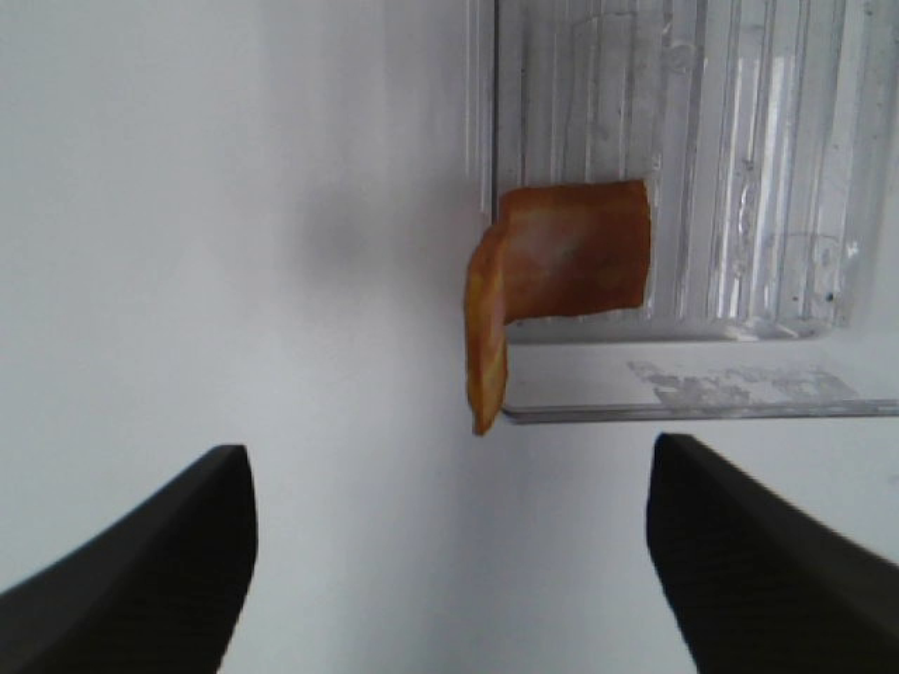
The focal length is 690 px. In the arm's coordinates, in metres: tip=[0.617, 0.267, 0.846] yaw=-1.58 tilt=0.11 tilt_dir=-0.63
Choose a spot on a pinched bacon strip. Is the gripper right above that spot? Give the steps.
Pinched bacon strip: pixel (566, 249)
Where the gripper would land: (419, 306)
Error right in the image ≈ 0.048 m
Error up in the image ≈ 0.020 m
Image right, in the arm's axes = (cos(yaw), sin(yaw)) = (cos(-1.58), sin(-1.58)) = (-0.009, -1.000)
Image up, in the arm's axes = (-sin(yaw), cos(yaw)) = (1.000, -0.009)
Move = error right × image right + error up × image up = 0.048 × (-0.009, -1.000) + 0.020 × (1.000, -0.009) = (0.020, -0.048) m
New position = tip + move = (0.617, 0.267) + (0.020, -0.048) = (0.637, 0.219) m
Length of the move = √(0.020² + (-0.048)²) = 0.052 m
Lined up (within 0.02 m)? 0.052 ≥ 0.02, so no
